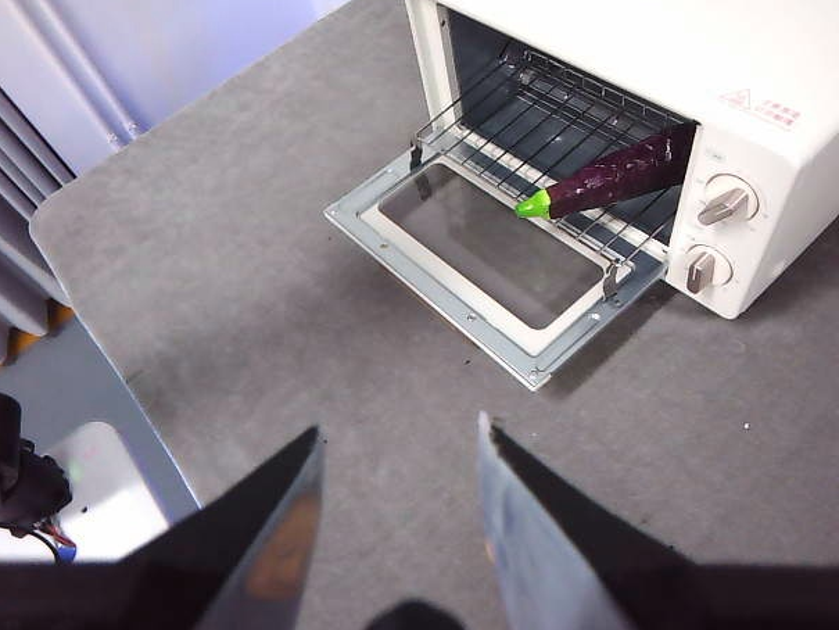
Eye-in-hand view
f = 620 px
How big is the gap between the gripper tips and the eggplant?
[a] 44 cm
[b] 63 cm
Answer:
a
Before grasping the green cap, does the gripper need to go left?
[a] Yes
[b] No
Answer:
b
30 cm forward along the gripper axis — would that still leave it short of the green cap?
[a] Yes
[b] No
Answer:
a
